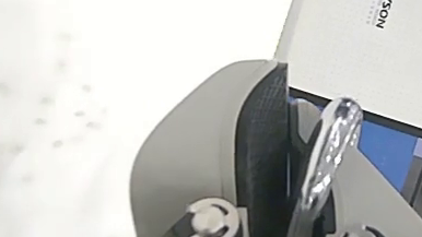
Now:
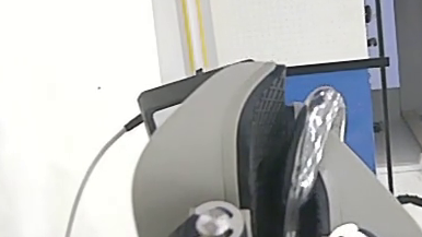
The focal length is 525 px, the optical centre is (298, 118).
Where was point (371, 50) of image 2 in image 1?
out of view
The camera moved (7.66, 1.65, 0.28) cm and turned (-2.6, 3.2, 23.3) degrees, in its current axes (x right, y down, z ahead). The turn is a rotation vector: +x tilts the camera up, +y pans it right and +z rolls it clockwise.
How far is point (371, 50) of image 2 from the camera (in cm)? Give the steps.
Match in image 1: out of view, so can't triangulate
Estimated depth ≈ 340.1 cm
